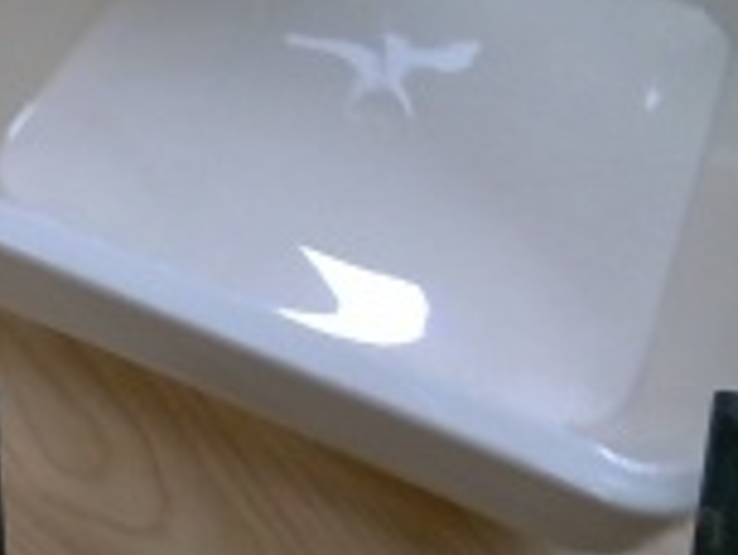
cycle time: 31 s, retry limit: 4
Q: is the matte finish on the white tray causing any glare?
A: The white tray is glossy rather than matte, and it does show a bright glare spot.
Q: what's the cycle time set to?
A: The cycle time is 31 s.
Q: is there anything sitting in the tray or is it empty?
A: The part of it in view looks empty, with only light reflections on it.
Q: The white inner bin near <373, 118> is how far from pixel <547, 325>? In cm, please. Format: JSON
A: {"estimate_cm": 5.6}
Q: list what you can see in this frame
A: white glossy tray, wood-grain surface, dark object at the edge
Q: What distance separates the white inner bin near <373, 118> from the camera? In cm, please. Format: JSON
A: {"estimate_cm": 22.1}
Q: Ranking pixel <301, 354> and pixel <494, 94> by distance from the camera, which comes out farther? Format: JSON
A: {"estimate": "pixel <494, 94>"}
